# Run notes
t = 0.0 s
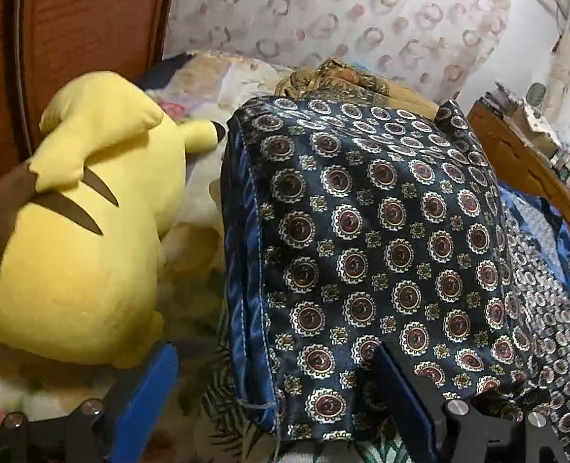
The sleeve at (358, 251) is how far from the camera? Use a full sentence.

From the lens, the sleeve at (358, 251) is about 12.6 cm away.

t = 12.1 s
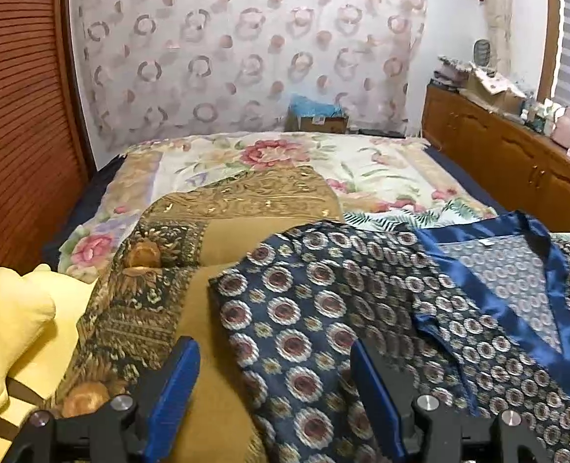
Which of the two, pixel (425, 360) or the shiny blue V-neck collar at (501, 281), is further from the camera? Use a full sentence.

Comparing pixel (425, 360) with the shiny blue V-neck collar at (501, 281), the object at greater depth is the shiny blue V-neck collar at (501, 281).

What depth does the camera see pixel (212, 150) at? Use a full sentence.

From the viewpoint of this photo, pixel (212, 150) is 116.6 cm away.

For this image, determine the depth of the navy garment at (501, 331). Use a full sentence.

The navy garment at (501, 331) lies at roughly 19.7 cm from the camera.

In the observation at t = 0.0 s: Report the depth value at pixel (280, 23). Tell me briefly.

The range from the camera to pixel (280, 23) is 163.2 cm.

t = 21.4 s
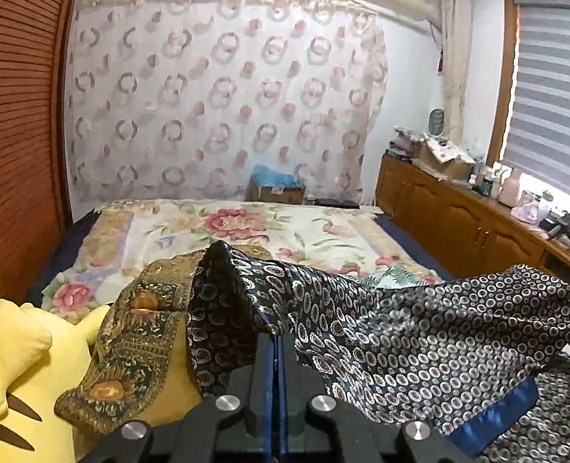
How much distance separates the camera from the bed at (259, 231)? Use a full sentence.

Relative to the camera, the bed at (259, 231) sits at a depth of 124.0 cm.

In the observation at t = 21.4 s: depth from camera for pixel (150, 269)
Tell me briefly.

The distance between the lens and pixel (150, 269) is 31.8 cm.

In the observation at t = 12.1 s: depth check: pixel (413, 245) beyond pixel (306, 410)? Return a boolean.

True

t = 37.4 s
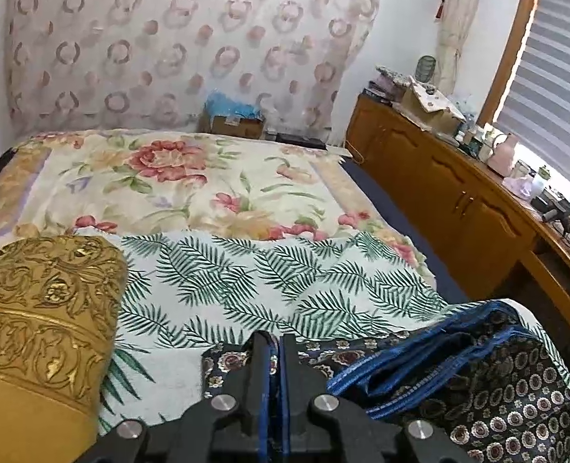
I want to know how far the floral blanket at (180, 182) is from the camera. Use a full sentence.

Measured from the camera, the floral blanket at (180, 182) is 86.3 cm away.

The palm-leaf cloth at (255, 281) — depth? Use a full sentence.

The range from the camera to the palm-leaf cloth at (255, 281) is 58.4 cm.

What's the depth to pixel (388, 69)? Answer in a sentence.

The distance from the camera to pixel (388, 69) comes out to 176.6 cm.

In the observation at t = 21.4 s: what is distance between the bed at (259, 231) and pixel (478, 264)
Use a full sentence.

The bed at (259, 231) and pixel (478, 264) sit about 121.1 cm from each other.

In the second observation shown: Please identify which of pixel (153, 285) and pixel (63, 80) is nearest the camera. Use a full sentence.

Of the two, pixel (153, 285) and pixel (63, 80), the one nearest the camera is pixel (153, 285).

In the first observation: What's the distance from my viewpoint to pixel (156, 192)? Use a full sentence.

From the look of it, pixel (156, 192) is 36.5 cm from the camera.

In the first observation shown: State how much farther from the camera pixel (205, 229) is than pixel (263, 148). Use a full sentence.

Subtracting the depth of pixel (263, 148) from that of pixel (205, 229) gives 33.0 cm.

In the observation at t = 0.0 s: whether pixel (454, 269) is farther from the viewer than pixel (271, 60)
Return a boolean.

False

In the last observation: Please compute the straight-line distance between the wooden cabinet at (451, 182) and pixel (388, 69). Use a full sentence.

The vector from the wooden cabinet at (451, 182) to pixel (388, 69) has a length of 95.0 cm.

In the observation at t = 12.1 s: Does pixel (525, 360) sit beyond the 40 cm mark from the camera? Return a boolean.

False

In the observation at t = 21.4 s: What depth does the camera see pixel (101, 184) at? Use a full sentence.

Seen from the camera, pixel (101, 184) lies at a depth of 183.3 cm.

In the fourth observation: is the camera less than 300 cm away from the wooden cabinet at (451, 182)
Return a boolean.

True

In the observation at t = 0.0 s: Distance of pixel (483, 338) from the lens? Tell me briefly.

In camera coordinates, pixel (483, 338) has a depth of 11.5 cm.

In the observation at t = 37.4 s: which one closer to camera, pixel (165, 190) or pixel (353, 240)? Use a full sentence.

Checking pixel (165, 190) against pixel (353, 240), the one with less depth is pixel (353, 240).

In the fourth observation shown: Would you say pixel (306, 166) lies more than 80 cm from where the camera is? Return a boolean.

True

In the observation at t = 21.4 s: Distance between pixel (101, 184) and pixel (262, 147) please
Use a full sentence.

The direct distance between pixel (101, 184) and pixel (262, 147) works out to 117.6 cm.

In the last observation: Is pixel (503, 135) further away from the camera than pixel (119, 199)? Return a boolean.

True

